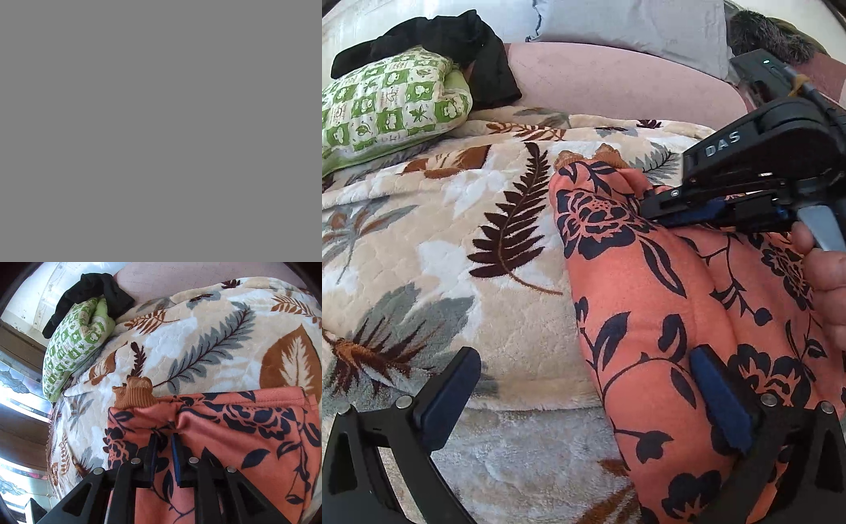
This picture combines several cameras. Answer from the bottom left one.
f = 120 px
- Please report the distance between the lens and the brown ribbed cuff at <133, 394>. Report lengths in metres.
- The brown ribbed cuff at <133, 394> sits 0.123 metres from the camera.
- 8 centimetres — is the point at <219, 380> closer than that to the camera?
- no
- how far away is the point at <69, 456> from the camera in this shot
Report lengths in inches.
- The camera is separated from the point at <69, 456> by 10.5 inches.
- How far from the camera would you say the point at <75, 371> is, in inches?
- From where the picture was taken, the point at <75, 371> is about 15.3 inches away.
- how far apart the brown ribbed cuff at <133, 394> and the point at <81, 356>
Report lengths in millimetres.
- A straight line from the brown ribbed cuff at <133, 394> to the point at <81, 356> would be 321 millimetres long.
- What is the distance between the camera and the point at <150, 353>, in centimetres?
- The point at <150, 353> appears at a camera distance of 21.4 centimetres.
